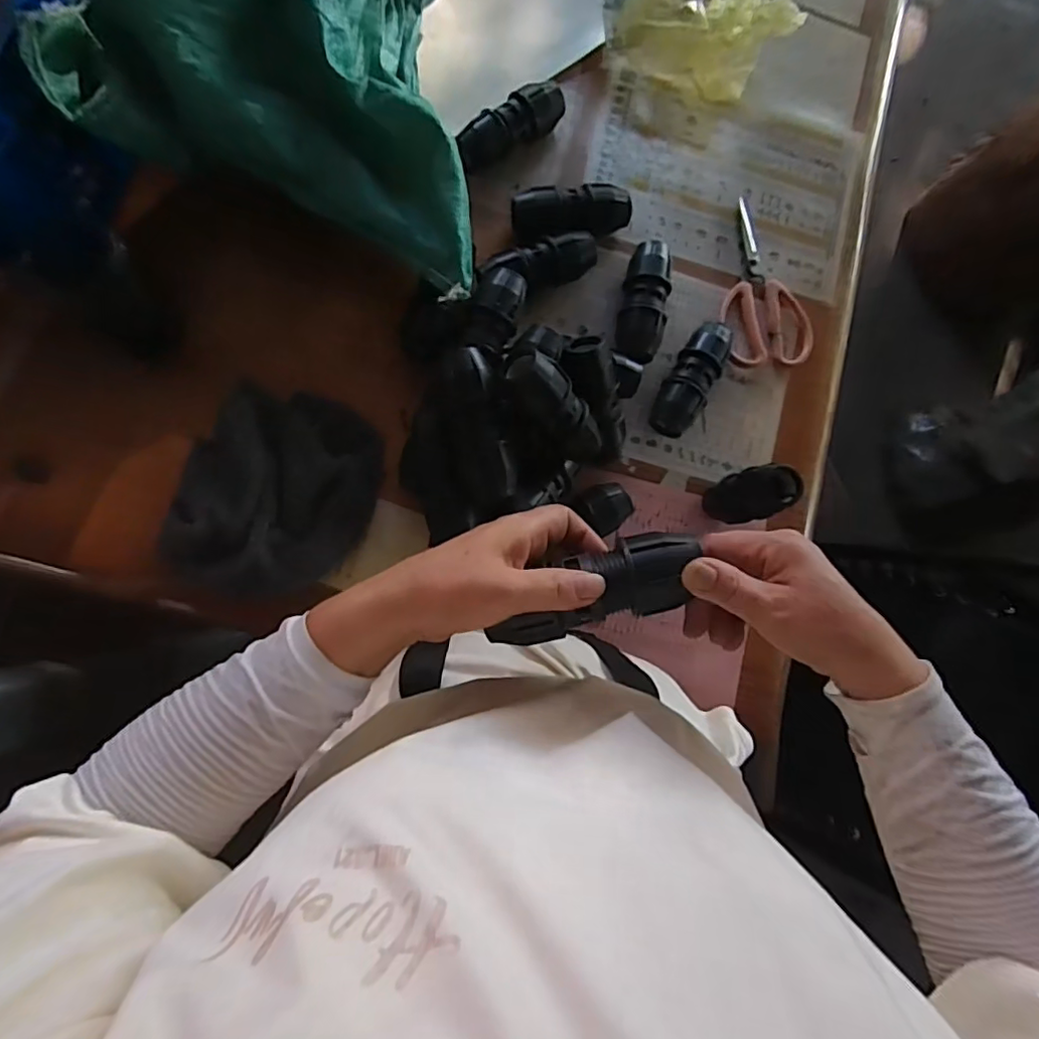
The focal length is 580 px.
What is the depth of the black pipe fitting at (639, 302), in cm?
57.0
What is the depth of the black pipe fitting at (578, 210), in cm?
56.9
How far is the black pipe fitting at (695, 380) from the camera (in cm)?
56.8
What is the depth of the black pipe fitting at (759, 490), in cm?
53.4
